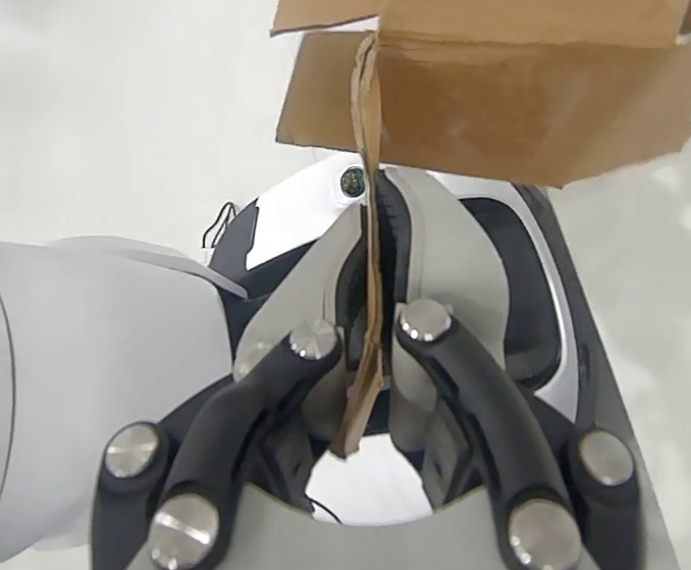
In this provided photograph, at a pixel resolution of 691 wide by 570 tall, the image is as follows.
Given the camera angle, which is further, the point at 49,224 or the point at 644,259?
the point at 49,224

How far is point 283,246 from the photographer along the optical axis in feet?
2.651

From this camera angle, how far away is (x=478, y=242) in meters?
0.103

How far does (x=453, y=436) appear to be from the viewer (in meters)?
0.082

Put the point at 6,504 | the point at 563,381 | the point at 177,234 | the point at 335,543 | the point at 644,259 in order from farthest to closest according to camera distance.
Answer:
1. the point at 177,234
2. the point at 563,381
3. the point at 6,504
4. the point at 644,259
5. the point at 335,543

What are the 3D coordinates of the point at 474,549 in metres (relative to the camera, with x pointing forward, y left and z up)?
(0.062, -0.016, -0.031)

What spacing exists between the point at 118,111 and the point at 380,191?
232.5cm

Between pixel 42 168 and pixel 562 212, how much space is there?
290.4 cm

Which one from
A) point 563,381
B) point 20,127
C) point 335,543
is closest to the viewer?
point 335,543

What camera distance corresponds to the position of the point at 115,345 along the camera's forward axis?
13.94 inches

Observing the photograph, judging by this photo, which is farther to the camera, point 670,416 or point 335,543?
point 670,416

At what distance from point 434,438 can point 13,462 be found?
0.295m

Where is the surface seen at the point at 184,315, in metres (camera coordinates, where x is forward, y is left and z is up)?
(0.419, 0.128, -0.025)

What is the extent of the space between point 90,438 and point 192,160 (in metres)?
1.583

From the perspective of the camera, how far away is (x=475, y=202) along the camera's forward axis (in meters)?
0.671

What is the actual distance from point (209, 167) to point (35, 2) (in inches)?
85.29

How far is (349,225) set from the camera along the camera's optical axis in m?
0.116

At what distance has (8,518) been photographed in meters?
0.298

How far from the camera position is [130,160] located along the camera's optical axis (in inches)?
79.52

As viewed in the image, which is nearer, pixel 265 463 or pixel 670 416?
pixel 265 463

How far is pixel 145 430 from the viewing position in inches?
3.10

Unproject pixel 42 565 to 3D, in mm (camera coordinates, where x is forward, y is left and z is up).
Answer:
(2653, 1520, -1415)

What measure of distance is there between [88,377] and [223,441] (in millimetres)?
301
